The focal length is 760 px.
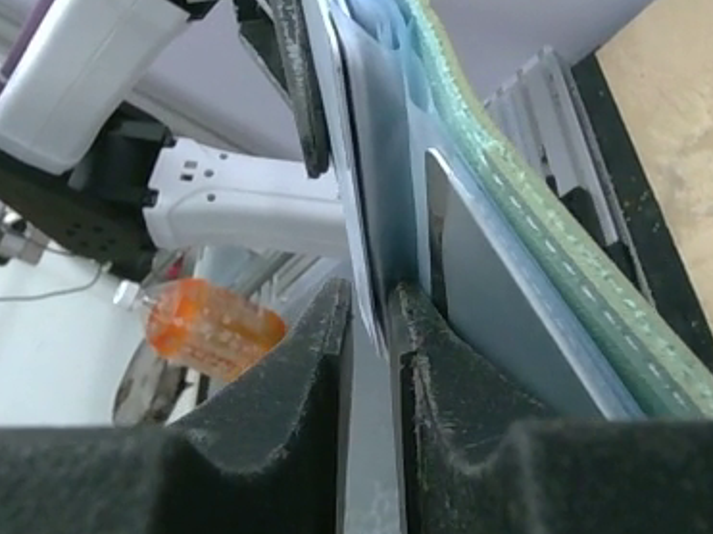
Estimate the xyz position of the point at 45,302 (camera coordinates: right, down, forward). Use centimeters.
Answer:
(-124.7, 13.8, 306.1)

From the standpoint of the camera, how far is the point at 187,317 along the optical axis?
877mm

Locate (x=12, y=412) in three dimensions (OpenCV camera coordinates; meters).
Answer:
(-1.256, 0.526, 2.816)

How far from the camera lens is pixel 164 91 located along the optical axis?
0.786 meters

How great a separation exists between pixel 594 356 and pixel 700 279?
452 mm

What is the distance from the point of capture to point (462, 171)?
108 millimetres

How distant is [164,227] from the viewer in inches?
19.56

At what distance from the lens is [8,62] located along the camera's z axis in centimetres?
41.1

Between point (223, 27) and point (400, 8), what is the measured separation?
2.138ft

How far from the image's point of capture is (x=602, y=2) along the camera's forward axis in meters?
0.703

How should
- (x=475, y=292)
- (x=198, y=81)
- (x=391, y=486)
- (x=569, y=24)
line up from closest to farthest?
1. (x=475, y=292)
2. (x=391, y=486)
3. (x=569, y=24)
4. (x=198, y=81)

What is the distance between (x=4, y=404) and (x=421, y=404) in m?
3.052

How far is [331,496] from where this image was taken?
0.110 m

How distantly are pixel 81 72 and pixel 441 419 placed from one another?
36.3cm

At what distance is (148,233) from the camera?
0.500 m

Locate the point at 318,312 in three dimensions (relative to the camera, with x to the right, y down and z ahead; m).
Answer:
(-0.006, 0.007, 0.121)

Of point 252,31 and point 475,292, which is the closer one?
point 475,292

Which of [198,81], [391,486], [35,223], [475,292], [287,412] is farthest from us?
[198,81]

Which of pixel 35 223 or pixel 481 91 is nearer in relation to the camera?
pixel 35 223

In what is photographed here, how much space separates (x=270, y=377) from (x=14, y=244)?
1.267 meters

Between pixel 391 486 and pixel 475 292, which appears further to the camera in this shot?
pixel 391 486

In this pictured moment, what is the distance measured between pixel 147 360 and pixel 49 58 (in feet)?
5.233

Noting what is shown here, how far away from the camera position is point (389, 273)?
13.9 centimetres
